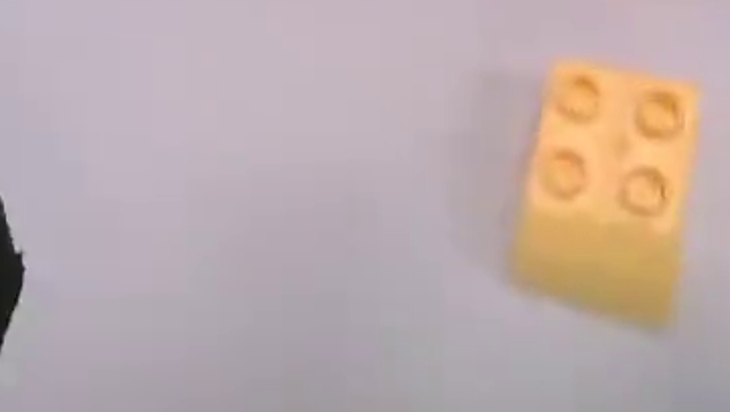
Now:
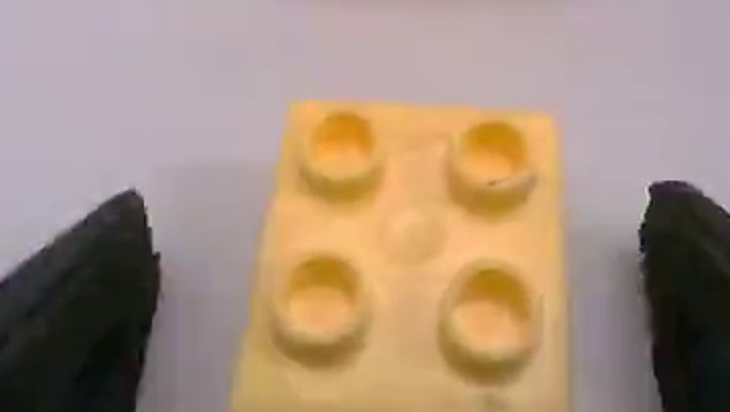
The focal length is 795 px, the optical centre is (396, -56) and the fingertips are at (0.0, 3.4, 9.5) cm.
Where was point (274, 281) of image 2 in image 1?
[543, 157]
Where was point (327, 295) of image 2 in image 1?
[569, 167]
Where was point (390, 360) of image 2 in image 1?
[597, 200]
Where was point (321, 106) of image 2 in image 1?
[570, 71]
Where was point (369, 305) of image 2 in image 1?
[589, 175]
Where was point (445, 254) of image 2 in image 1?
[629, 157]
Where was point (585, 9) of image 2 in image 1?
out of view
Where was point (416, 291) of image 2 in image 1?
[612, 172]
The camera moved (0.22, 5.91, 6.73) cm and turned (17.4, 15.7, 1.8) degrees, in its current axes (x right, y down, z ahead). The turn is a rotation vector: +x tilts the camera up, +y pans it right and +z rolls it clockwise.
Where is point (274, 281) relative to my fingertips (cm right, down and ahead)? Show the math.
In image 1: (543, 157)
Lens distortion: small
Corrected for the turn = (543, 157) rotated by (-17.4, -15.7, -1.8) degrees = (338, 442)
Shift in y = 442 - 281 = 161 px
Pixels from centre = 442 - (-56) = 498 px
Depth = (focal length · move down - pixels from centre · move ahead) / shift = (795 · 5.91 - 498 · 6.73) / 161 = (4698.45 - 3351.54) / 161 = 1346.91 / 161 = 8.4 cm
Right of the camera = (x - centre x) · depth / focal length = (274 - 396) · 8.4 / 795 = -1.3 cm
Down from the camera = (y - centre y) · depth / focal length = (281 - (-56)) · 8.4 / 795 = 3.6 cm
From the fingertips = (right, down, depth) - fingertips = (-1.3, 3.6, 8.4) - (0.0, 3.4, 9.5) = (-1.3, 0.2, -1.1) cm
Between the fingers? yes
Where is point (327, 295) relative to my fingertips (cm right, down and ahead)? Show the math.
In image 1: (569, 167)
Lens distortion: small
Corrected for the turn = (569, 167) rotated by (-17.4, -15.7, -1.8) degrees = (367, 450)
Shift in y = 450 - 295 = 155 px
Pixels from centre = 450 - (-56) = 506 px
Depth = (focal length · move down - pixels from centre · move ahead) / shift = (795 · 5.91 - 506 · 6.73) / 155 = (4698.45 - 3405.38) / 155 = 1293.07 / 155 = 8.3 cm
Right of the camera = (x - centre x) · depth / focal length = (327 - 396) · 8.3 / 795 = -0.7 cm
Down from the camera = (y - centre y) · depth / focal length = (295 - (-56)) · 8.3 / 795 = 3.7 cm
From the fingertips = (right, down, depth) - fingertips = (-0.7, 3.7, 8.3) - (0.0, 3.4, 9.5) = (-0.7, 0.3, -1.2) cm
Between the fingers? yes
